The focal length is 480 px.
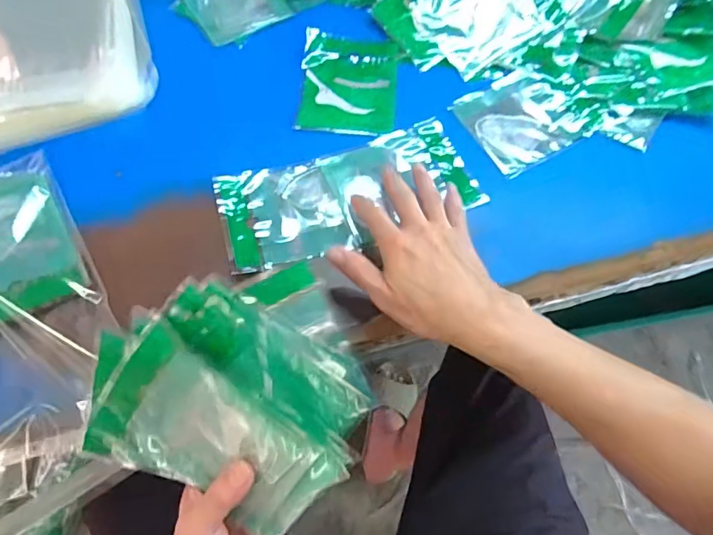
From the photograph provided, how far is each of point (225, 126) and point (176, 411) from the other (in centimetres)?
29.5

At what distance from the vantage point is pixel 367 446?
3.298 feet

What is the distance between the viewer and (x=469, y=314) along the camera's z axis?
347 millimetres

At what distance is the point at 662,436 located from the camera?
306mm

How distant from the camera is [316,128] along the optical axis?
0.503m

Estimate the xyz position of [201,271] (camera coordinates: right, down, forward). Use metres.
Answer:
(-0.133, 0.003, 0.413)

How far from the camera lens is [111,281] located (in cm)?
40.9

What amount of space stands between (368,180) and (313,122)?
9.3cm

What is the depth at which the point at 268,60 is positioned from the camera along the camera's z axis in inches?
21.39

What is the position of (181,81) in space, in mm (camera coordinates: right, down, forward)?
(-189, -200, 521)

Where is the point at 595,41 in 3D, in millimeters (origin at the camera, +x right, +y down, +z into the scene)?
(268, -254, 542)

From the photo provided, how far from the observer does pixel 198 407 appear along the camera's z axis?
328mm

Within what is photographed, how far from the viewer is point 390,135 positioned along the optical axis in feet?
1.639

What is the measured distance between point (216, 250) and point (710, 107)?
1.733 ft

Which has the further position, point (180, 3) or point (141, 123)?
point (180, 3)

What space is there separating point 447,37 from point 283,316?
0.382m

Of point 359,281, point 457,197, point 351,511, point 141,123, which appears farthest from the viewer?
point 351,511

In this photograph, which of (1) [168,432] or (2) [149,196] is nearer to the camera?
(1) [168,432]

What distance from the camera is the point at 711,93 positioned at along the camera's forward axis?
1.718ft

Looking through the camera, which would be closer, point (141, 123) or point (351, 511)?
point (141, 123)

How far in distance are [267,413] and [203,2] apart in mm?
499

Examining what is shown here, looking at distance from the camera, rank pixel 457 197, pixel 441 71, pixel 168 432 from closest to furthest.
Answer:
pixel 168 432
pixel 457 197
pixel 441 71

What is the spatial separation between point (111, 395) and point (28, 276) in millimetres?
144
